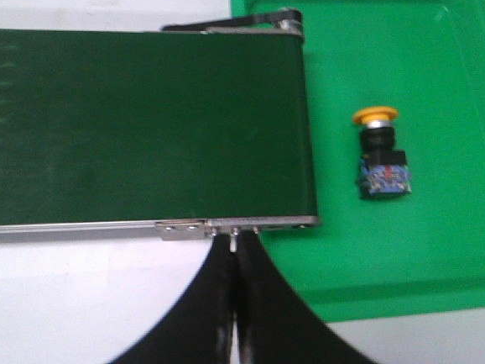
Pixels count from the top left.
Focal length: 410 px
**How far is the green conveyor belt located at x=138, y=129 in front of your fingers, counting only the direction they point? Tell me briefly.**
Roughly 182 mm.

